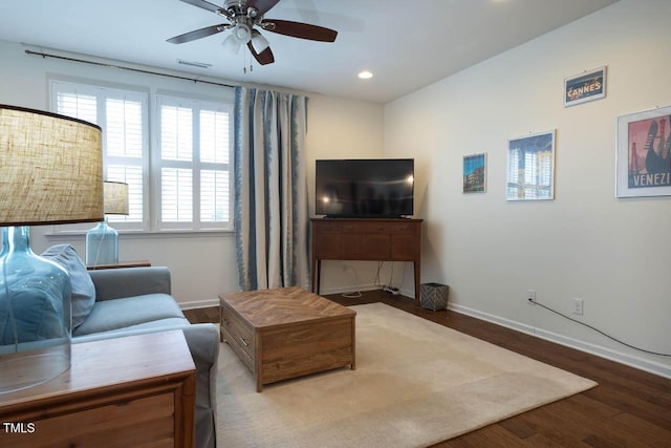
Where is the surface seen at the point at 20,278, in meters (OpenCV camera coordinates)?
(-0.87, 0.15, 1.01)

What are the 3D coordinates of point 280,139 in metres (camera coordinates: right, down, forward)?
(-0.68, -1.04, 4.51)

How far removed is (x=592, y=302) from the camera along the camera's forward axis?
2861mm

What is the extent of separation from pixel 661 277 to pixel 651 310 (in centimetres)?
24

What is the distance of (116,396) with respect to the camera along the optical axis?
0.97 m

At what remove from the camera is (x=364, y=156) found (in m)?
5.19

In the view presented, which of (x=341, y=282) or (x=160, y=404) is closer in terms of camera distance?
(x=160, y=404)

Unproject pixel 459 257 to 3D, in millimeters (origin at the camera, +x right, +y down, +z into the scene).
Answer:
(1382, 373, 4074)

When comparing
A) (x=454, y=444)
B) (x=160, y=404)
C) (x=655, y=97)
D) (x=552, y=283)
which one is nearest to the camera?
(x=160, y=404)

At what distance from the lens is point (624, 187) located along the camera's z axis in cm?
264

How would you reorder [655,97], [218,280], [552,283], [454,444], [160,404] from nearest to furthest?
1. [160,404]
2. [454,444]
3. [655,97]
4. [552,283]
5. [218,280]

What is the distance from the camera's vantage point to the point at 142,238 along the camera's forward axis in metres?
3.92

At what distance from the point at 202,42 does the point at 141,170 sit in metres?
1.50

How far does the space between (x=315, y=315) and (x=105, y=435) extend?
4.94 ft

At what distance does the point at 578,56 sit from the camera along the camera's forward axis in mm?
2932

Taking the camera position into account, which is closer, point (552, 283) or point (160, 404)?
point (160, 404)

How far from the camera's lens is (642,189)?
255cm

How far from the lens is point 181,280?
4.12 m

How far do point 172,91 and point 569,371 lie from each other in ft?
14.7

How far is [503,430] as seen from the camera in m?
1.82

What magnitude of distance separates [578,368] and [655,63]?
7.07 feet

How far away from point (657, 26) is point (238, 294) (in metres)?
3.55

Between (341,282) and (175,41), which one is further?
(341,282)
